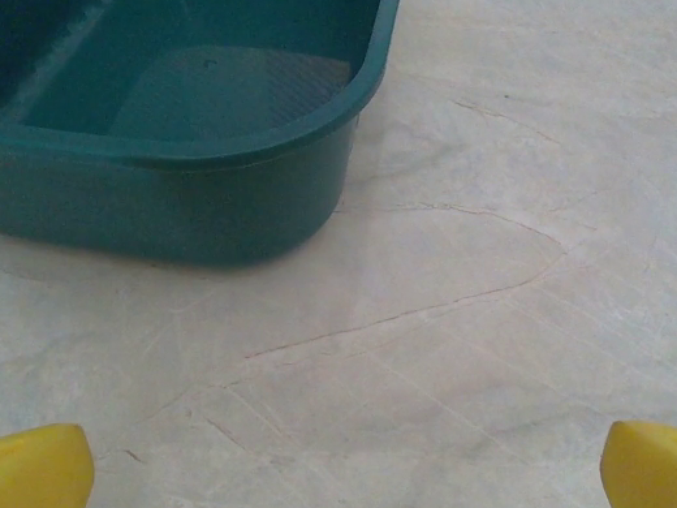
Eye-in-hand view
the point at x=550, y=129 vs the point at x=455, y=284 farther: the point at x=550, y=129
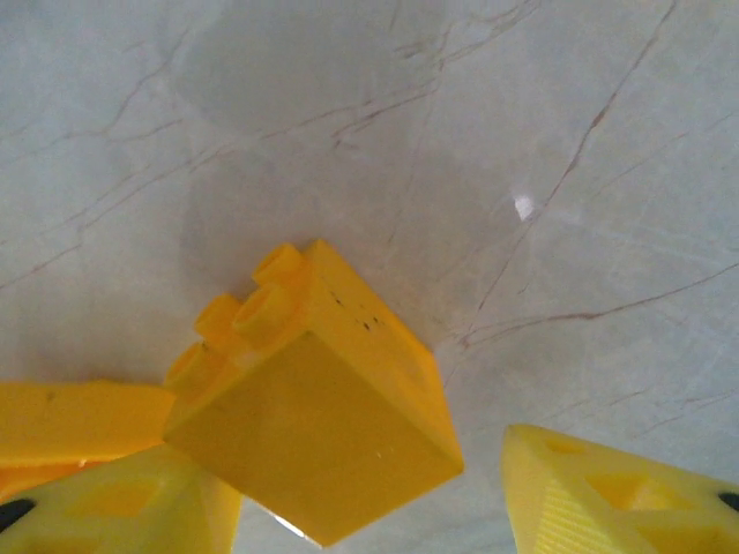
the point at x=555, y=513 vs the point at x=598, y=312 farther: the point at x=598, y=312
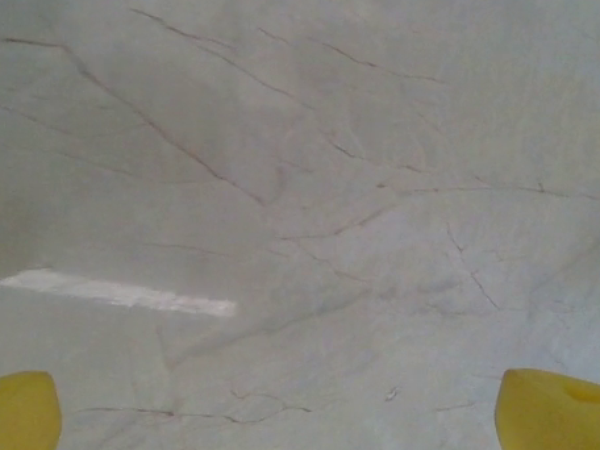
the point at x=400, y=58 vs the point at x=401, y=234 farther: the point at x=401, y=234
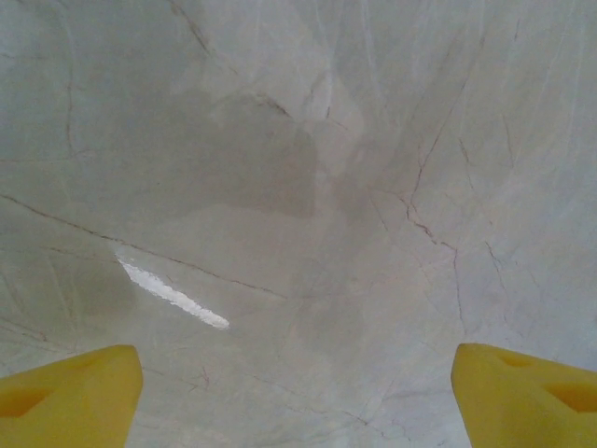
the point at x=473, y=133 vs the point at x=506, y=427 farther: the point at x=473, y=133
